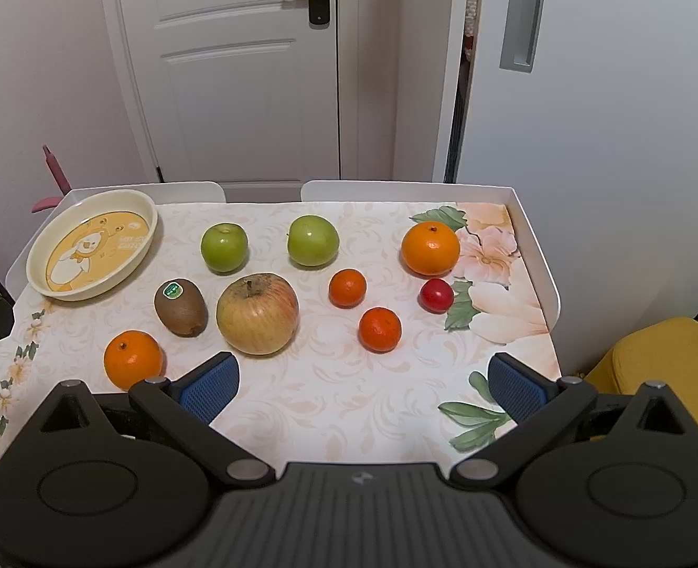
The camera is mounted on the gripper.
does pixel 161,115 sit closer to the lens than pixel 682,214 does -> No
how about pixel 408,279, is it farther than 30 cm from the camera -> Yes
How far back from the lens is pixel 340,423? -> 30.6 cm
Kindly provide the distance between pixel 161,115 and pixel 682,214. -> 164.1 cm
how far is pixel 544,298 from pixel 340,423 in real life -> 24.2 cm
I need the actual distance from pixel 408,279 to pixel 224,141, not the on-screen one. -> 121.8 cm
